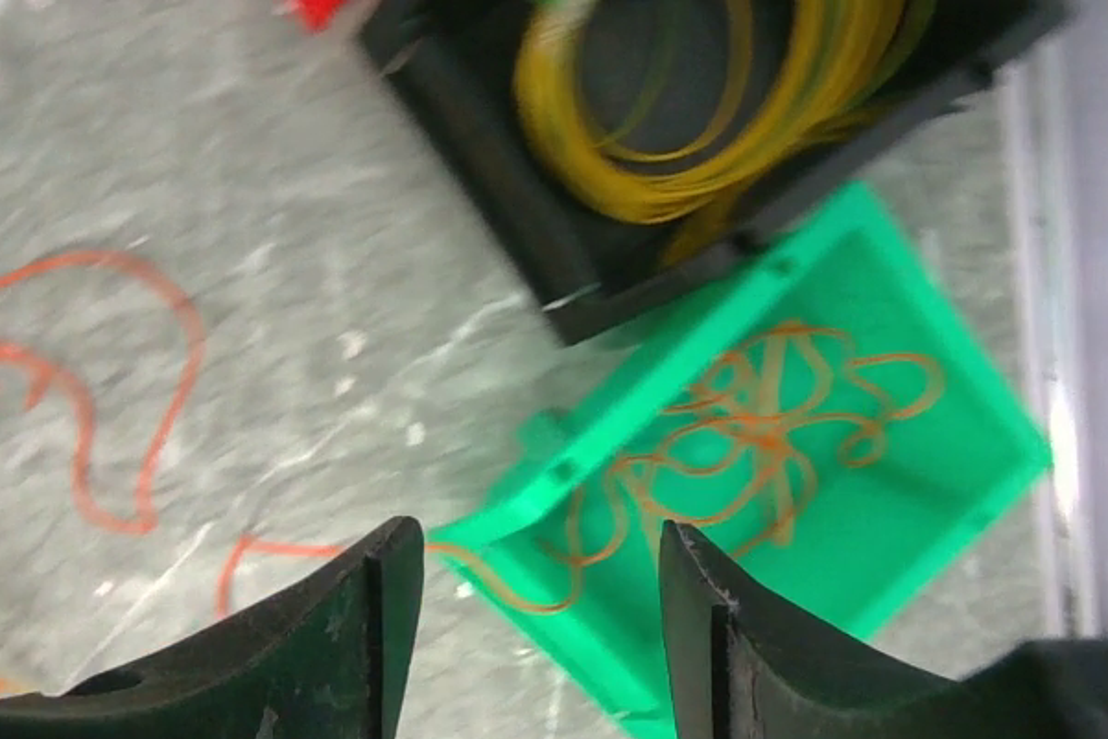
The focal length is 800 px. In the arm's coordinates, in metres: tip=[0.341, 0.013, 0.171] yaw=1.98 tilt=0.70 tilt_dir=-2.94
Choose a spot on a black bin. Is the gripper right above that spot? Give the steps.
Black bin: pixel (439, 45)
Spot straight below the gripper: (486, 406)
Error right in the picture ~ -0.014 m
Error up in the picture ~ 0.117 m
Picture right, in the arm's axes = (cos(yaw), sin(yaw)) = (cos(1.98), sin(1.98)) = (-0.398, 0.917)
Picture up, in the arm's axes = (-sin(yaw), cos(yaw)) = (-0.917, -0.398)
Move = error right * picture right + error up * picture up = -0.014 * (-0.398, 0.917) + 0.117 * (-0.917, -0.398) = (-0.102, -0.059) m
Goal = tip + move = (0.341, 0.013) + (-0.102, -0.059) = (0.239, -0.046) m
Distance to move = sqrt((-0.102)**2 + (-0.059)**2) = 0.118 m
Lined up (within 0.02 m)? 0.118 >= 0.02, so no
